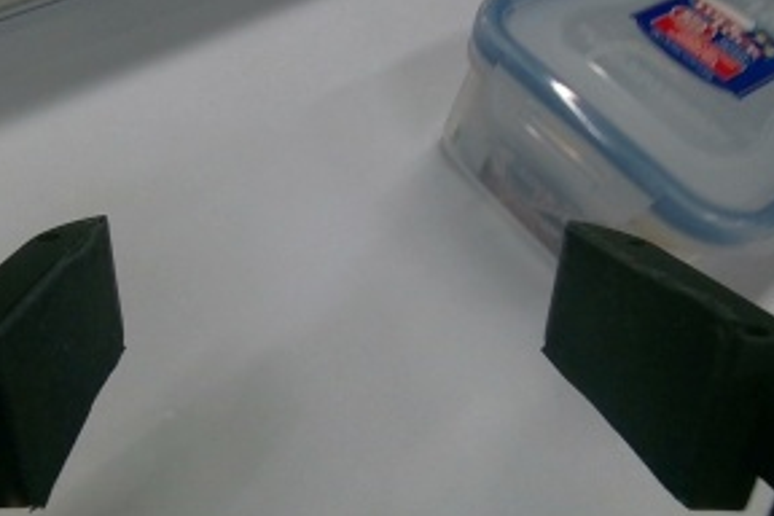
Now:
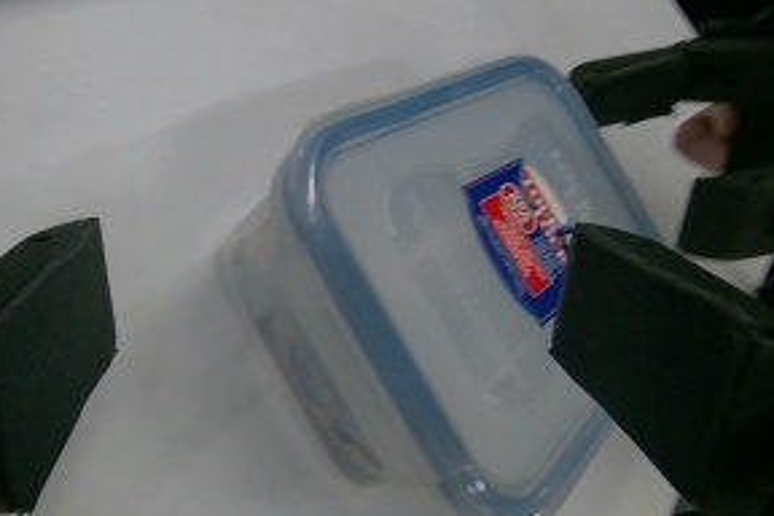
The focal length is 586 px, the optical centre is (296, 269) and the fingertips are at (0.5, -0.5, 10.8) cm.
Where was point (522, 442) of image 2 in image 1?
[739, 179]
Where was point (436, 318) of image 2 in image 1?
[625, 98]
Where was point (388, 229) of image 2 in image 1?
[568, 47]
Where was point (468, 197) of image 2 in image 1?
[638, 20]
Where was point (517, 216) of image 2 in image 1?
[692, 27]
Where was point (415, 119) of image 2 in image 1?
out of view
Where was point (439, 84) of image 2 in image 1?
out of view
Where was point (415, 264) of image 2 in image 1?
[598, 66]
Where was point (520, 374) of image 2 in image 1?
[725, 133]
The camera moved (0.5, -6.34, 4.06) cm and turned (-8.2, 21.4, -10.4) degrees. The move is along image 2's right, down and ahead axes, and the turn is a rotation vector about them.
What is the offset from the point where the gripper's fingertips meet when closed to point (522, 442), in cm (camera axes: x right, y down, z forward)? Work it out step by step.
In image 1: (739, 179)
Lens distortion: small
Without the rotation = (739, 179) rotated by (8.2, -21.4, 10.4) degrees = (480, 166)
Parallax in y = 166 − 442 = -276 px
Pixels from centre = 166 − 269 = -103 px
Depth = (focal length × move down − pixels from centre × move ahead) ÷ parallax = (586 × (-6.34) − (-103) × 4.06) ÷ (-276) = (-3715.24 − (-418.18)) ÷ (-276) = -3297.06 ÷ (-276) = 11.9 cm
Right of the camera = (x − centre x) × depth ÷ focal length = (522 − 296) × 11.9 ÷ 586 = 4.6 cm
Down from the camera = (y − centre y) × depth ÷ focal length = (442 − 269) × 11.9 ÷ 586 = 3.5 cm
Offset = (right, down, depth) − fingertips = (4.6, 3.5, 11.9) − (0.5, -0.5, 10.8) = (4.1, 4.0, 1.1) cm
Between the fingers? no
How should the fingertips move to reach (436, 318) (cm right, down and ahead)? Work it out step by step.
In image 1: (625, 98)
Lens distortion: small
Without the rotation = (625, 98) rotated by (8.2, -21.4, 10.4) degrees = (415, 71)
Parallax in y = 71 − 318 = -247 px
Pixels from centre = 71 − 269 = -198 px
Depth = (focal length × move down − pixels from centre × move ahead) ÷ parallax = (586 × (-6.34) − (-198) × 4.06) ÷ (-247) = (-3715.24 − (-803.88)) ÷ (-247) = -2911.36 ÷ (-247) = 11.8 cm
Right of the camera = (x − centre x) × depth ÷ focal length = (436 − 296) × 11.8 ÷ 586 = 2.8 cm
Down from the camera = (y − centre y) × depth ÷ focal length = (318 − 269) × 11.8 ÷ 586 = 1.0 cm
Offset = (right, down, depth) − fingertips = (2.8, 1.0, 11.8) − (0.5, -0.5, 10.8) = (2.3, 1.5, 1.0) cm
Between the fingers? maybe
